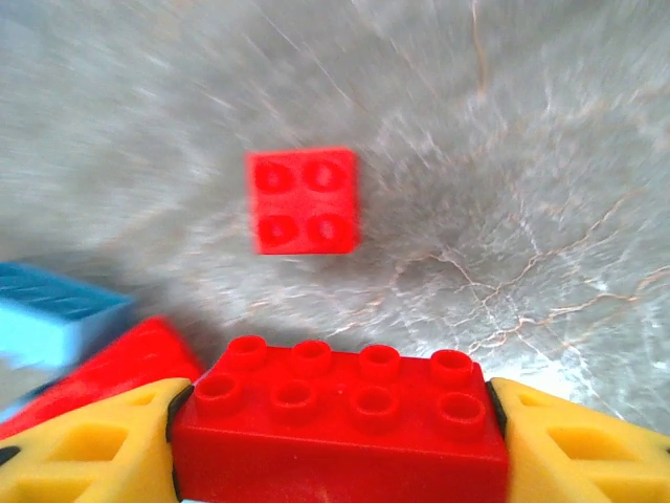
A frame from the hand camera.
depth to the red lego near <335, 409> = 0.074m
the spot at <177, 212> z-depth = 0.155m
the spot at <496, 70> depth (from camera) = 0.125m
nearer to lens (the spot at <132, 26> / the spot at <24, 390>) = The spot at <132, 26>
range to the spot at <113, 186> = 0.159m
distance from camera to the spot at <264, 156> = 0.124m
